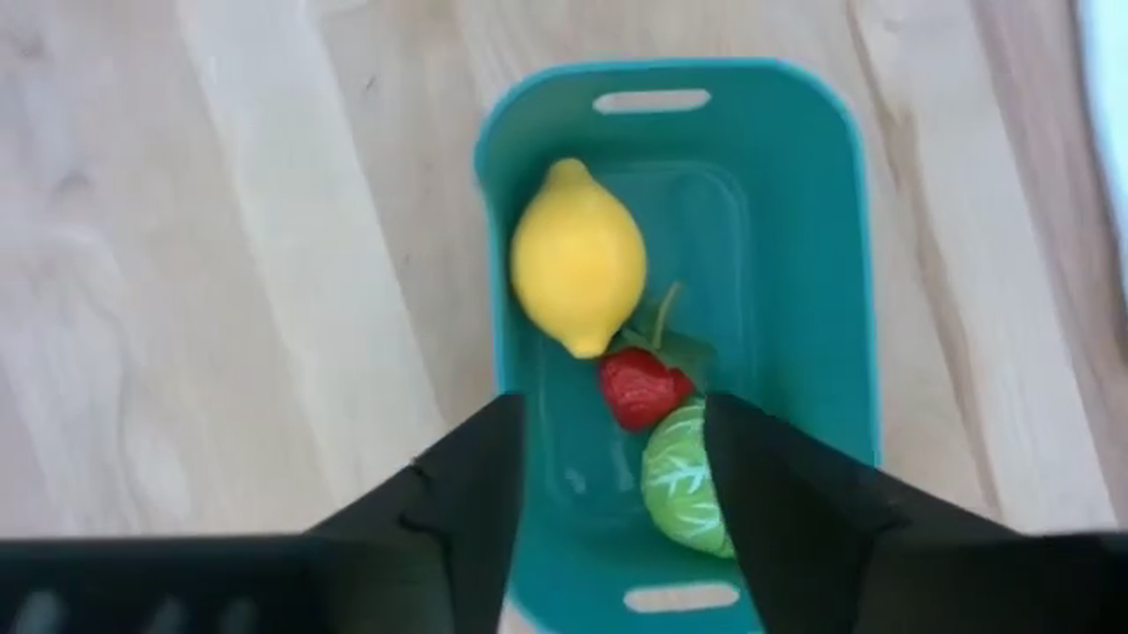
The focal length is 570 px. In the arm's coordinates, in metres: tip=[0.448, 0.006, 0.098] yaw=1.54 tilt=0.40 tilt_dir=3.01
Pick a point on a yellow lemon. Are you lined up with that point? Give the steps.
Yellow lemon: at (577, 259)
Spot straight below the gripper: (587, 389)
Gap right in the image ≈ -0.005 m
Gap up in the image ≈ 0.039 m
Image right, in the arm's axes = (cos(yaw), sin(yaw)) = (cos(1.54), sin(1.54)) = (0.031, 1.000)
Image up, in the arm's axes = (-sin(yaw), cos(yaw)) = (-1.000, 0.031)
Move = gap right × image right + gap up × image up = -0.005 × (0.031, 1.000) + 0.039 × (-1.000, 0.031) = (-0.039, -0.004) m
New position = tip + move = (0.448, 0.006) + (-0.039, -0.004) = (0.409, 0.002) m
Distance to move = √((-0.039)² + (-0.004)²) = 0.039 m
Lined up (within 0.02 m)? 0.039 ≥ 0.02, so no
